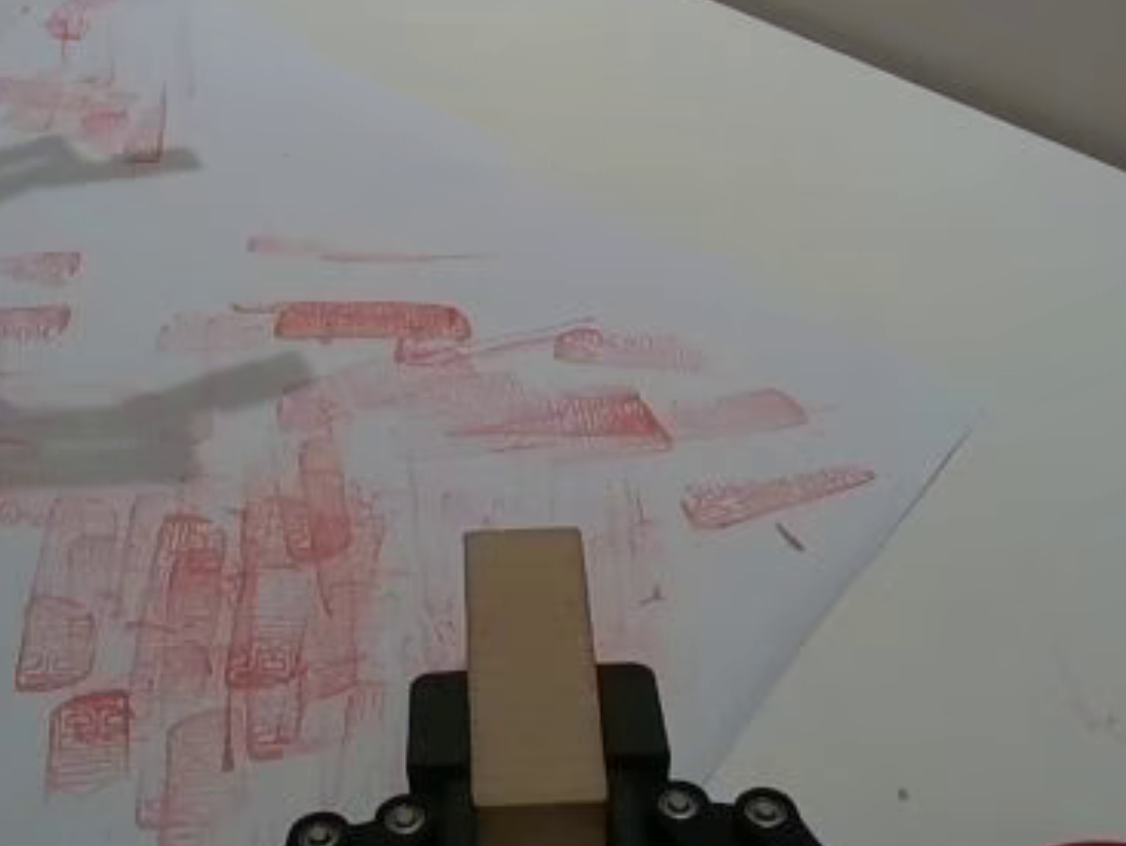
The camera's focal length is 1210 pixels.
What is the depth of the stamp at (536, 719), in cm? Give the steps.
True size ≈ 1.7 cm
Endpoints: (469, 722), (602, 717)
Size in the image = sqrt((602 - 469)^2 + (722 - 717)^2) = 133 px
Distance = focal length * true size / size in the image = 1210 * 1.7 / 133 = 15.5 cm
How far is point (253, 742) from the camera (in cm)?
19.4
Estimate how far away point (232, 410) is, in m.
0.25
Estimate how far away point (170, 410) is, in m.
0.25
